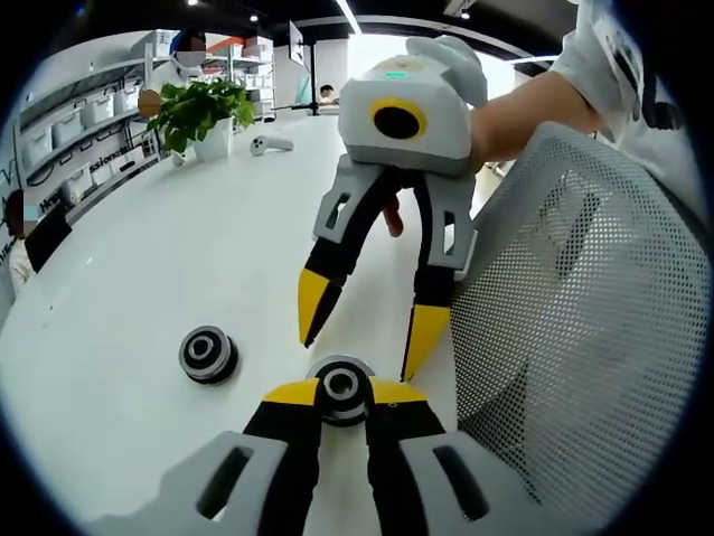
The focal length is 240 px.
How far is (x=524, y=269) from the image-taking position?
0.518 ft

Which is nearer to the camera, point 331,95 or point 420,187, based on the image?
point 420,187

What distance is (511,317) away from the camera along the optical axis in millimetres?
155

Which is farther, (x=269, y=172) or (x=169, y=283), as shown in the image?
(x=269, y=172)

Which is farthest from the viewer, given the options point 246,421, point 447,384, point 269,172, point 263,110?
point 263,110

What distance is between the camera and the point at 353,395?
0.116m

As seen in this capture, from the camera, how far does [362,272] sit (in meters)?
0.220

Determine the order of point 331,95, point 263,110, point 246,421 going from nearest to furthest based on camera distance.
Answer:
point 246,421 → point 263,110 → point 331,95

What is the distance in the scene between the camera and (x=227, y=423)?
0.109 metres

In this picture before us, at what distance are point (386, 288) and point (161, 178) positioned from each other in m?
0.823

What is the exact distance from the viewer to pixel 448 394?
0.133 meters

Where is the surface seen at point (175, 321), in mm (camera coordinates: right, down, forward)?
(-164, 48, 164)

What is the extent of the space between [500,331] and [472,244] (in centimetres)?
8.5

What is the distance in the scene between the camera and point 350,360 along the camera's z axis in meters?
0.136

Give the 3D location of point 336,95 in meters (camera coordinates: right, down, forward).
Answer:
(-0.400, -3.438, 3.806)

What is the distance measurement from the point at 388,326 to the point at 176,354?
0.175 meters

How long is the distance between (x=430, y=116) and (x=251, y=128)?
61.71 inches

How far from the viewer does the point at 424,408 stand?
7.7 cm

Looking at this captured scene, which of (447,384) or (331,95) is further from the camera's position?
(331,95)

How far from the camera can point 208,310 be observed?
17.7 cm

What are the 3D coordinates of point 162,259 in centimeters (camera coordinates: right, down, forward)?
(-25.1, -1.3, 23.1)

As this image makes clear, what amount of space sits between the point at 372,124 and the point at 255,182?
0.365 m

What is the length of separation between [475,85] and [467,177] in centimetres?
6.1
